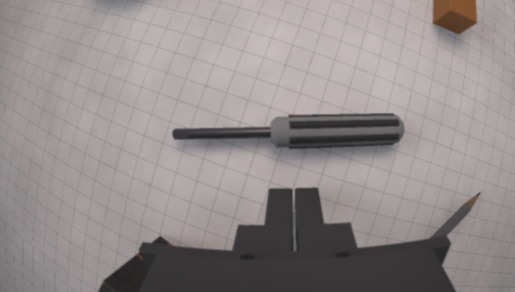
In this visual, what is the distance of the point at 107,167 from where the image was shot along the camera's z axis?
170 mm

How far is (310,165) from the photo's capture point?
164mm

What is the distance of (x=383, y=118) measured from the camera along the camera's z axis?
0.15 metres

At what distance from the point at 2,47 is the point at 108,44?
145mm

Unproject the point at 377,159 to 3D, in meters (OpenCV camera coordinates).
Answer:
(0.074, 0.009, 0.162)

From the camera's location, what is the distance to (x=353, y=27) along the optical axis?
163 millimetres

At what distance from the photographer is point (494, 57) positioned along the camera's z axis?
0.16 metres

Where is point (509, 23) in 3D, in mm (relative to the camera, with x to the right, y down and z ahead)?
(222, -107, 155)

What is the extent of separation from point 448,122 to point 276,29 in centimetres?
13.5

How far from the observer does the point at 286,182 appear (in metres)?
0.17

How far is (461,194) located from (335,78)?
124 millimetres

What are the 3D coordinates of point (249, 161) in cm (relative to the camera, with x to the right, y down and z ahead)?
(-0.5, 0.9, 16.6)

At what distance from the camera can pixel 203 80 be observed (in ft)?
0.55

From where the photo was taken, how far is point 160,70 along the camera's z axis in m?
0.17

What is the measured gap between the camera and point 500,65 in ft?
0.51
